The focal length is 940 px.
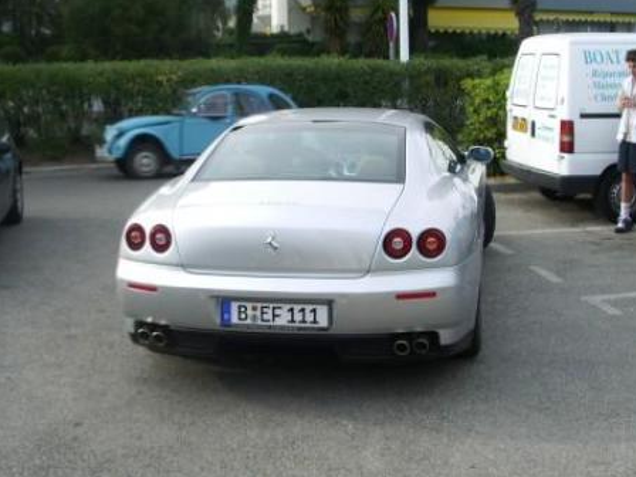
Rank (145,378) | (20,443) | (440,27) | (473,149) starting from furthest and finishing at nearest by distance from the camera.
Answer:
(440,27), (473,149), (145,378), (20,443)

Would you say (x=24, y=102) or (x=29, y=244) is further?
(x=24, y=102)

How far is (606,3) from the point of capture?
47052 millimetres

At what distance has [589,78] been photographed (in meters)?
9.90

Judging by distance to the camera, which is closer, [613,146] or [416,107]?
[613,146]

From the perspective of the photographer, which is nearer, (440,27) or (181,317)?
(181,317)

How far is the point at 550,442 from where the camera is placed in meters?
4.36

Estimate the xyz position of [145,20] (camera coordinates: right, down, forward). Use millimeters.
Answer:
(-5484, -6932, 29858)

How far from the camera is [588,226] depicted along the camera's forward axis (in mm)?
10158

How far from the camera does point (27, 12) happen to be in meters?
45.3

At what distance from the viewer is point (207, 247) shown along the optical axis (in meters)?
4.79

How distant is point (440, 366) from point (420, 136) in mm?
1457

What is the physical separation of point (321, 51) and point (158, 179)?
2400cm

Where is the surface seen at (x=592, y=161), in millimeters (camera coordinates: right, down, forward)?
(2947, -830, 10003)

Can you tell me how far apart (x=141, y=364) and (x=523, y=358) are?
2279 millimetres

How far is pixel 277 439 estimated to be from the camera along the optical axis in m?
4.44

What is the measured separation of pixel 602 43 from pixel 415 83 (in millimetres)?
7772

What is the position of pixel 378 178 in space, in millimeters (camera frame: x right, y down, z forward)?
(341, -341, 5289)

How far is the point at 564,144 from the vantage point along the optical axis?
32.6 feet

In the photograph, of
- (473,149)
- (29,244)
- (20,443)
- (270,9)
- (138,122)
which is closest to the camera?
(20,443)

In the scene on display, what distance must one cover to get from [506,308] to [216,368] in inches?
94.6

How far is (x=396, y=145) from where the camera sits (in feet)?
18.5

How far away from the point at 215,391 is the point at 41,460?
1.11 metres
